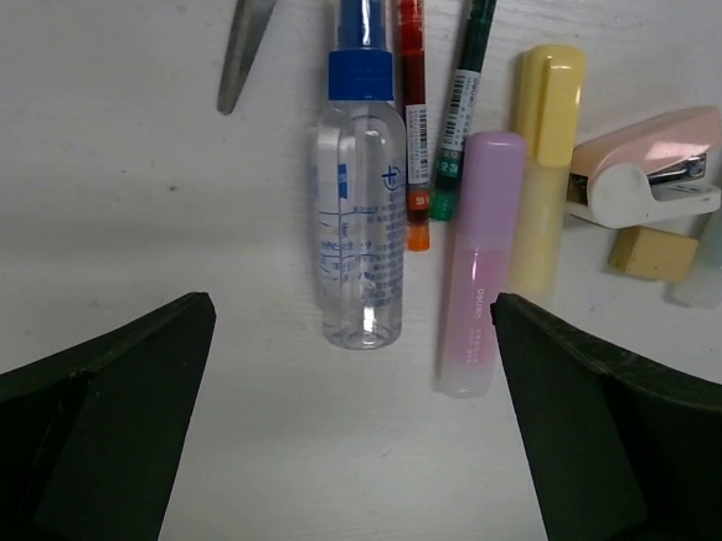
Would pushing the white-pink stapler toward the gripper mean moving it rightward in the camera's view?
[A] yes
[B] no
[B]
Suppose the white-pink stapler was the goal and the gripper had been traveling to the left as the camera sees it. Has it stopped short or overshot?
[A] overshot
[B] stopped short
[A]
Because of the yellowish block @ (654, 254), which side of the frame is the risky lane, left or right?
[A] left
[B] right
[B]
